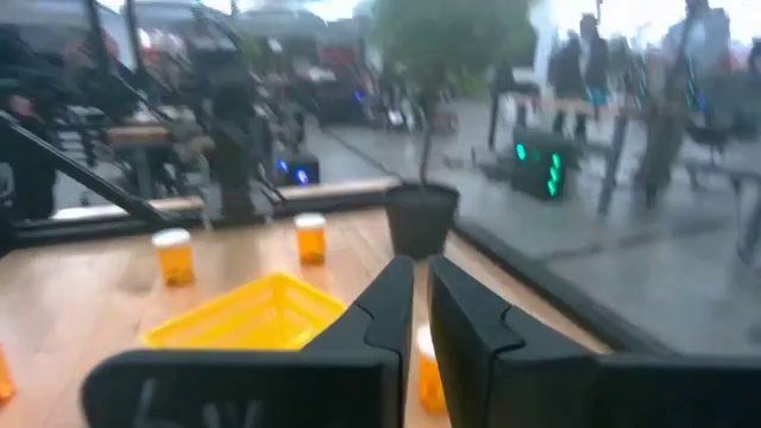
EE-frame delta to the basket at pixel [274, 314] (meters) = 0.13 to the left, 0.21 down, 0.27 forward
